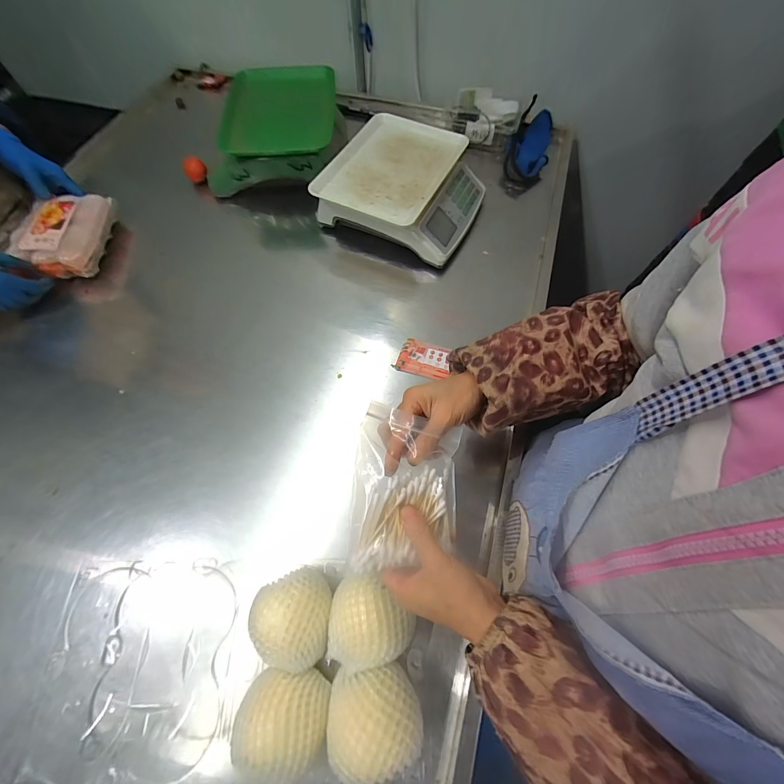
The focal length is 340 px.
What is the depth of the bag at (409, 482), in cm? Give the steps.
Edge pixels: (378, 402), (364, 571)
True span ≈ 15.8 cm
Span in pixels = sqrt((378 - 364)^2 + (571 - 402)^2) = 170 px
Distance from the camera = focal length * true span / span in pixels = 340 * 15.8 / 170 = 31.6 cm
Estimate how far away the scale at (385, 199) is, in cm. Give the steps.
Edge pixels: (332, 159), (478, 212)
True span ≈ 31.0 cm
Span in pixels = sqrt((478 - 332)^2 + (212 - 159)^2) = 155 px
Distance from the camera = focal length * true span / span in pixels = 340 * 31.0 / 155 = 68.0 cm
